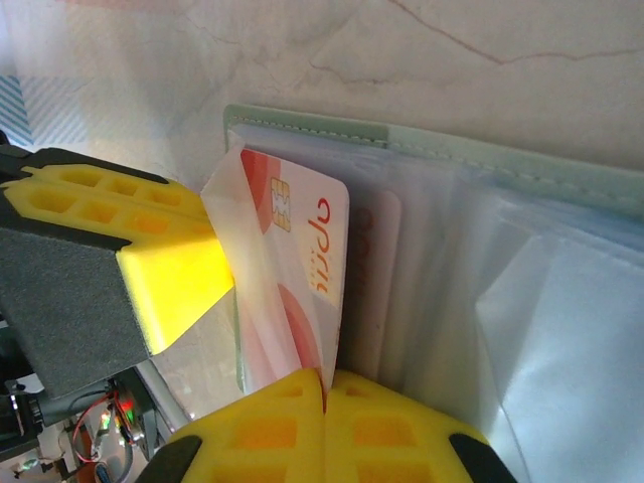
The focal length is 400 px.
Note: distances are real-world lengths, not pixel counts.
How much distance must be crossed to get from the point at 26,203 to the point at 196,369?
13.2 cm

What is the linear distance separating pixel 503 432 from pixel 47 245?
102mm

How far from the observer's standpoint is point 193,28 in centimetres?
12.6

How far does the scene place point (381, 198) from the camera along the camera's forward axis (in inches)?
3.08

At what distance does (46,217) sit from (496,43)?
0.103 meters

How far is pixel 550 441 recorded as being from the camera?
6.2 cm

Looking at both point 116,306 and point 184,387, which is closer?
point 116,306

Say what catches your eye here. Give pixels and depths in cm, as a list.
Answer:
- sage-green card holder (452,151): 6.9 cm
- pale credit card (314,273): 8.4 cm

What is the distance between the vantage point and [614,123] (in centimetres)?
5.1

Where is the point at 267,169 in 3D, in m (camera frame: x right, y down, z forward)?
(-0.012, -0.017, 0.092)

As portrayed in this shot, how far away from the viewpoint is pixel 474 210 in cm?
6.5

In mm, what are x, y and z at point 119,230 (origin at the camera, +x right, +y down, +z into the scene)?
(-51, -3, 100)

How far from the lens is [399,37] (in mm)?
71

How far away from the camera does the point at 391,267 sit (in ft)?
0.265

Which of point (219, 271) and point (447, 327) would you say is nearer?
point (447, 327)

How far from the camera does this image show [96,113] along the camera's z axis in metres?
0.235

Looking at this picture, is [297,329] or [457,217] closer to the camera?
[457,217]

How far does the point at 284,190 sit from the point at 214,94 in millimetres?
58
